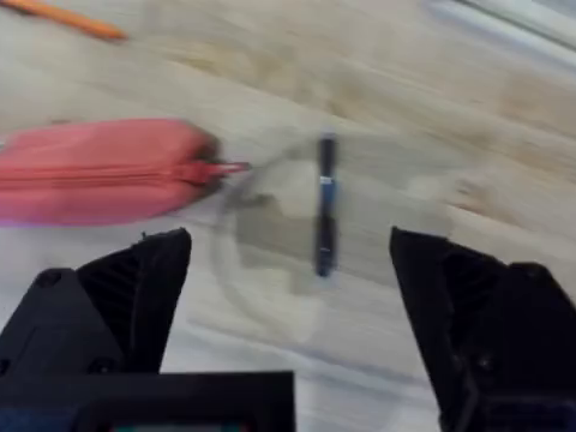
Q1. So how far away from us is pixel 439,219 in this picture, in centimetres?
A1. Close to 41.1 cm.

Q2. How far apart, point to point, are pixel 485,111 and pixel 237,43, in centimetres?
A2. Somewhere around 23.3 cm.

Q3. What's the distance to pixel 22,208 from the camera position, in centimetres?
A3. The depth is 32.4 cm.

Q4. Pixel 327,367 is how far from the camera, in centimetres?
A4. Around 42.7 cm.

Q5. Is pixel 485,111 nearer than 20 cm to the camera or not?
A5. No.

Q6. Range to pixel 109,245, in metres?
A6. 0.409 m from the camera.

